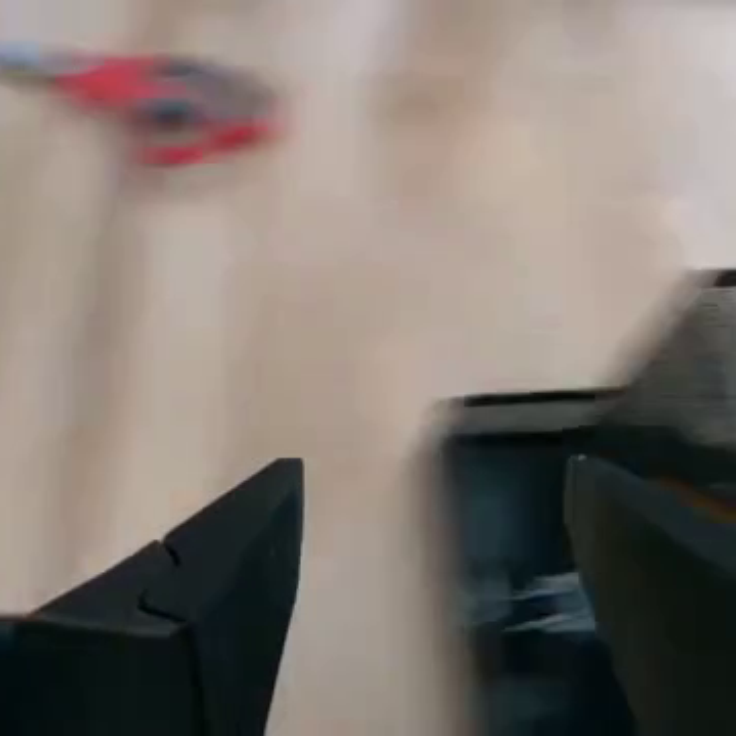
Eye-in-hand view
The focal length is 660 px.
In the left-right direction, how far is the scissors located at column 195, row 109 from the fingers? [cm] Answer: It comes to 8.9 cm to the left.
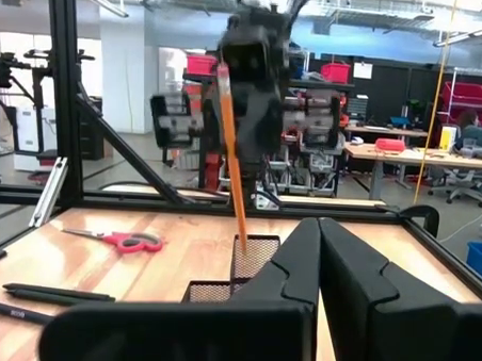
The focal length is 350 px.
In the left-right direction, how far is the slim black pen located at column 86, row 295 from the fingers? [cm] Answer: It comes to 25.1 cm to the left.
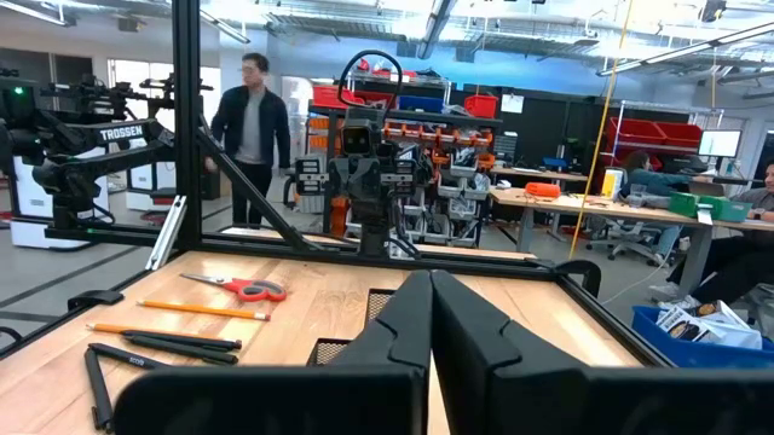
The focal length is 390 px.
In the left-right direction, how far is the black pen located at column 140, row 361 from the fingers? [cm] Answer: It comes to 26.7 cm to the left.
